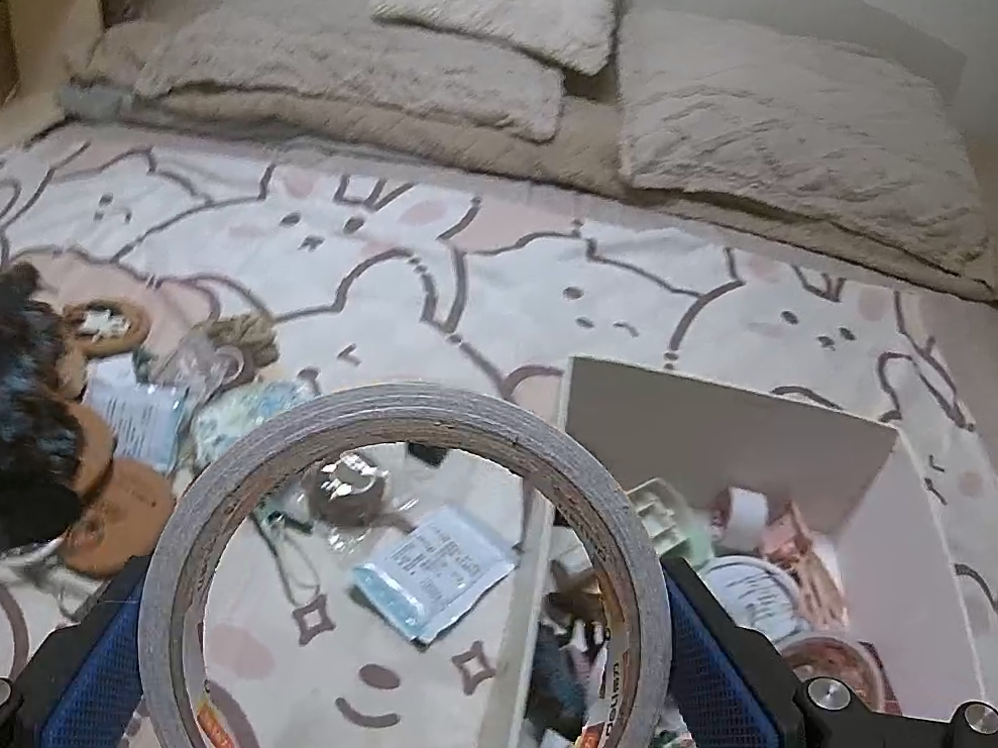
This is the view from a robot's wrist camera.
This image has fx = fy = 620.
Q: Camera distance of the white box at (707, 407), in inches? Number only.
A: 14.9
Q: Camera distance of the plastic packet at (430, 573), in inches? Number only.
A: 14.9
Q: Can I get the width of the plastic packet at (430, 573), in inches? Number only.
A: 2.5
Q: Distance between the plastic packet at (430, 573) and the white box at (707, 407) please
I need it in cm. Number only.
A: 21.2
